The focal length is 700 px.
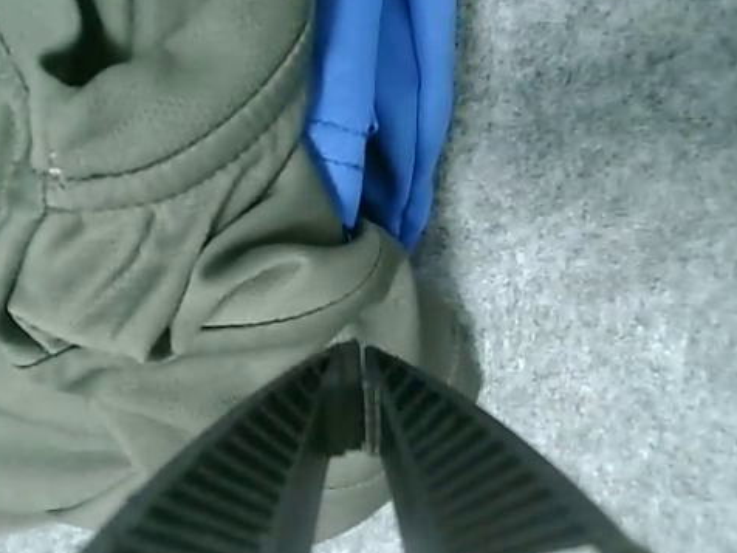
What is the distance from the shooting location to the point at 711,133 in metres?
0.171

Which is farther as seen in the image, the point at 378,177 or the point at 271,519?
the point at 378,177

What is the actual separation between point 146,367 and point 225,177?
0.057 metres

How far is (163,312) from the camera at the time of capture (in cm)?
13.0

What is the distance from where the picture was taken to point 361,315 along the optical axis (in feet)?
0.522

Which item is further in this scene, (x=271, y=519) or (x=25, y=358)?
(x=25, y=358)

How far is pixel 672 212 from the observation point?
0.581ft

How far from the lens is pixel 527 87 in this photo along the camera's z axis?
7.01 inches

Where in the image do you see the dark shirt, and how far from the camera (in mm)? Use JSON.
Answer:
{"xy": [110, 180], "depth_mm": 121}

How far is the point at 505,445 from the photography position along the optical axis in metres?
0.101

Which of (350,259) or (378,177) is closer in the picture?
(350,259)

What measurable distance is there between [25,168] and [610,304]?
0.141 m

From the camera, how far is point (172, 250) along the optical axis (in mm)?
127

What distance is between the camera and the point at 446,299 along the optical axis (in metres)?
0.195

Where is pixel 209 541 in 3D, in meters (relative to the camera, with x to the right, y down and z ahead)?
(-0.019, 0.031, 0.086)

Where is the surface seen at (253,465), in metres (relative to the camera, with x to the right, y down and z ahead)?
(-0.016, 0.026, 0.099)

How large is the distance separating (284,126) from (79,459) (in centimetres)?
12.9

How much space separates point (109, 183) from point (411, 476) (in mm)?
70

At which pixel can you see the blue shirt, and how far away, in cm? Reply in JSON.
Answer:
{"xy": [389, 24], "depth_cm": 15.2}
